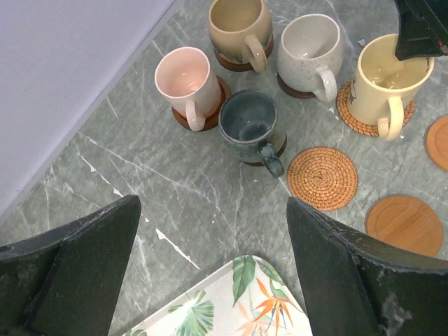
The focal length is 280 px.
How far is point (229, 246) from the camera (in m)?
0.419
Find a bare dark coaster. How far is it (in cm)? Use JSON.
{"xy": [212, 120], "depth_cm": 46.8}
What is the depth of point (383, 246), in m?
0.080
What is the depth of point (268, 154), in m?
0.354
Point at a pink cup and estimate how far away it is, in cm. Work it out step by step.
Position in the image: (185, 80)
Edge pixels: (166, 54), (214, 111)
Size in the image = sqrt((214 - 166)^2 + (111 - 54)^2) = 75 px
Actual size ≈ 11.4 cm
Distance = focal length * actual size / size in the image = 280 * 11.4 / 75 = 42.6 cm
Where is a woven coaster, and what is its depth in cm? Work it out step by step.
Position in the image: (323, 176)
Edge pixels: (293, 160), (353, 194)
Size in the image = sqrt((353 - 293)^2 + (194 - 160)^2) = 69 px
Actual size ≈ 9.8 cm
Distance = focal length * actual size / size in the image = 280 * 9.8 / 69 = 39.8 cm
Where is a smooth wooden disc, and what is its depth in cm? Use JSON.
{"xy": [436, 143], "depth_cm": 37.9}
